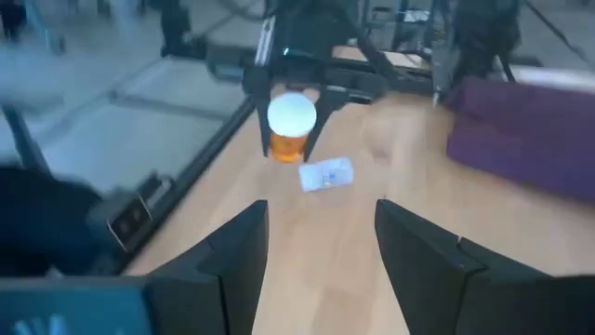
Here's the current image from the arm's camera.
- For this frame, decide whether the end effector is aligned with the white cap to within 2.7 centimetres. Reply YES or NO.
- YES.
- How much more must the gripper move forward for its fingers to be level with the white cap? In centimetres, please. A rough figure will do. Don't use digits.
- Eighteen centimetres.
